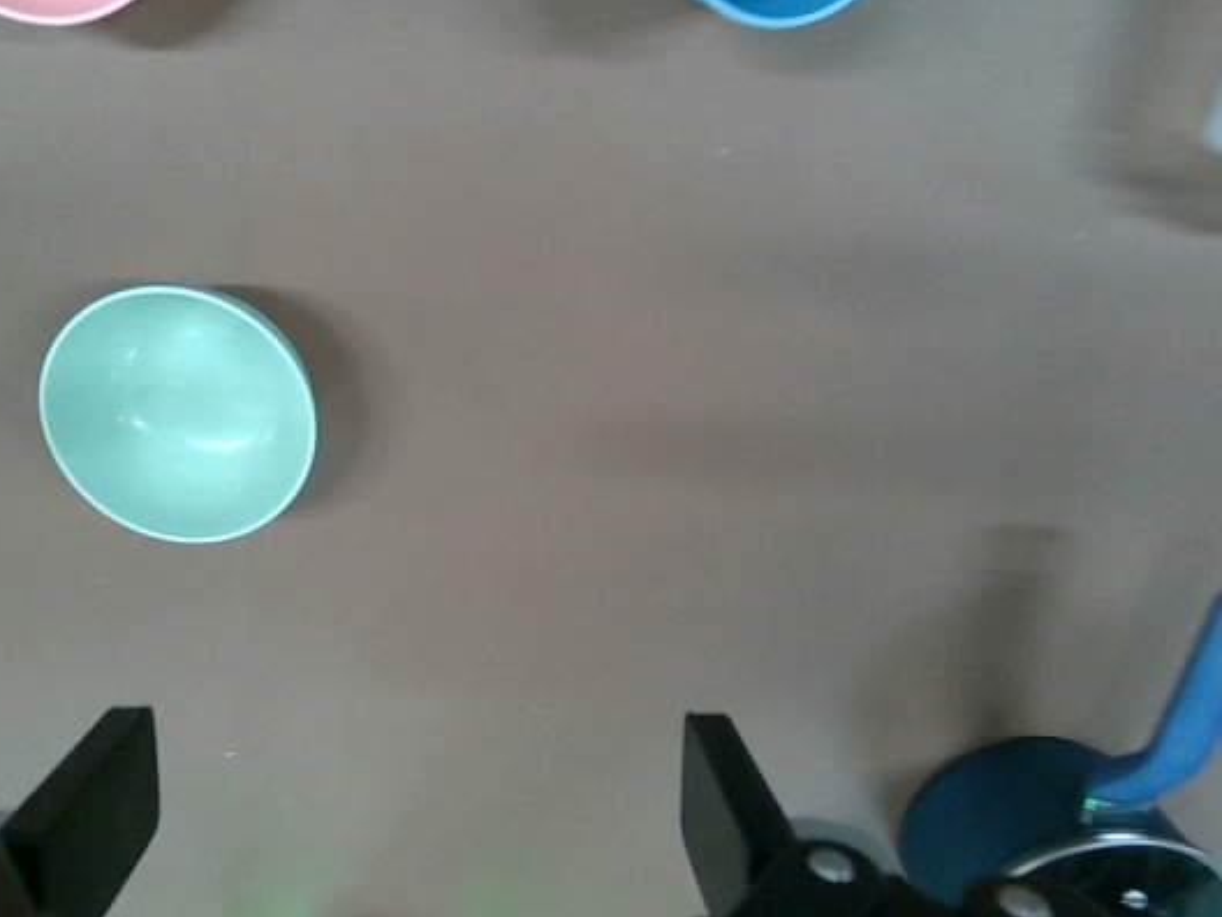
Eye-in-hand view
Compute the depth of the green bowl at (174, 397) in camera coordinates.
485 mm

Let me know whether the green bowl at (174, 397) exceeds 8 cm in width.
yes

